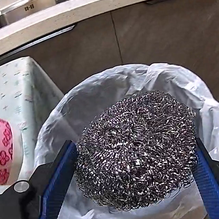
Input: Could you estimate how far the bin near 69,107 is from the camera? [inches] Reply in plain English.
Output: The camera sees the bin near 69,107 at a depth of 13 in.
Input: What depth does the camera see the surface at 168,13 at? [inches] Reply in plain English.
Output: From the lens, the surface at 168,13 is about 24 in away.
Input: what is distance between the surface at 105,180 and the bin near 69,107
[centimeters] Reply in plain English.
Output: The direct distance between the surface at 105,180 and the bin near 69,107 works out to 25 cm.
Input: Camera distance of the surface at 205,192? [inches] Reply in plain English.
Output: From the lens, the surface at 205,192 is about 3 in away.
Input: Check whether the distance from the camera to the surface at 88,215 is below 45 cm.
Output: yes
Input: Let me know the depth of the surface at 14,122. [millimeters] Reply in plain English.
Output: The surface at 14,122 lies at roughly 329 mm from the camera.
